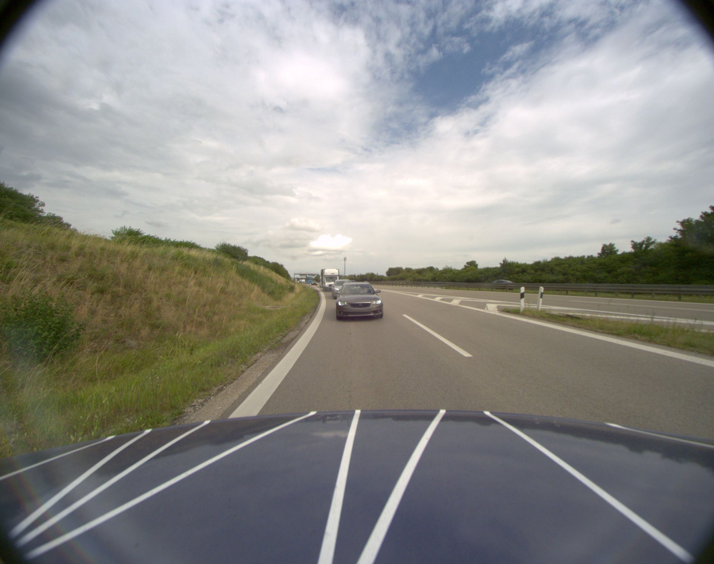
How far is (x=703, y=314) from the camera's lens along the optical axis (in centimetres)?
967

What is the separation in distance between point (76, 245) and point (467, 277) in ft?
201

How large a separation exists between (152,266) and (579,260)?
51.5m

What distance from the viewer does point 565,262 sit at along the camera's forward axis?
41.1 m

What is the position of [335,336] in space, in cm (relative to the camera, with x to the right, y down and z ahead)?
(-67, 156, 756)

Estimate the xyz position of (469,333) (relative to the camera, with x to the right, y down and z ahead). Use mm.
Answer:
(3236, 1433, 7330)

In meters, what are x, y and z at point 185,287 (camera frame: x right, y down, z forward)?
(-8.32, 0.12, 12.07)

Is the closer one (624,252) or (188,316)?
(188,316)

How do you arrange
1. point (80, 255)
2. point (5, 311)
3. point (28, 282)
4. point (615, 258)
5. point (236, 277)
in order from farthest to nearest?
1. point (615, 258)
2. point (236, 277)
3. point (80, 255)
4. point (28, 282)
5. point (5, 311)

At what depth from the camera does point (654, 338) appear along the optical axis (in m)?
5.65

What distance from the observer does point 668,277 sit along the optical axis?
27.9 meters

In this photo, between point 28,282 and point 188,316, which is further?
point 188,316

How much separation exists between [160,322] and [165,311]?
976 millimetres

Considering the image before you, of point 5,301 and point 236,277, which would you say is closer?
point 5,301

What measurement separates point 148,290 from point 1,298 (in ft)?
13.3

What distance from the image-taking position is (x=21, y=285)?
6172mm

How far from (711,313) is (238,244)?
6959 centimetres

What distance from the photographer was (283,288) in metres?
27.4

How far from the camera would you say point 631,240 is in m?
33.4

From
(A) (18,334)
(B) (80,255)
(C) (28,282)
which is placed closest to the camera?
(A) (18,334)

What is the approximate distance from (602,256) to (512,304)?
37292 millimetres

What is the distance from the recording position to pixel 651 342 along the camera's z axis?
18.3ft

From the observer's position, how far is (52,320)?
4860 millimetres
